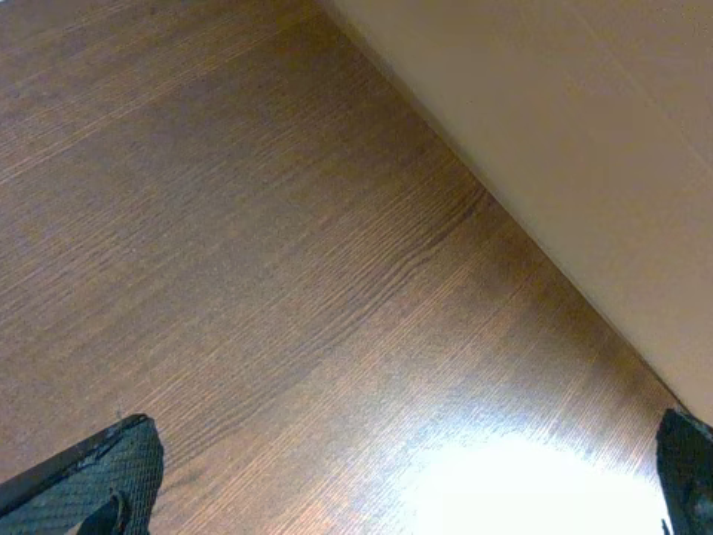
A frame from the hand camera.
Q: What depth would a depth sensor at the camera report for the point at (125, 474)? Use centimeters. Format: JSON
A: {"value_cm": 8.3}
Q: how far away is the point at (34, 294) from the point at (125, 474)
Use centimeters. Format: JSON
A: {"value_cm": 37.1}
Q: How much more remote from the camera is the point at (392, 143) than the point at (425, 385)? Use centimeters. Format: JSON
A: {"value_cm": 7.1}
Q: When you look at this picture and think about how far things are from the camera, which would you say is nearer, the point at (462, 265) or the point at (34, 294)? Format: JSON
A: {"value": "point at (34, 294)"}
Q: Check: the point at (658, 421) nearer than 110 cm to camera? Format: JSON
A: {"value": true}
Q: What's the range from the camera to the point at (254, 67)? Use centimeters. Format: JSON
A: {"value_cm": 49.4}
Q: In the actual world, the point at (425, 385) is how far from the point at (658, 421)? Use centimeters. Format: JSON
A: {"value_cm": 25.9}
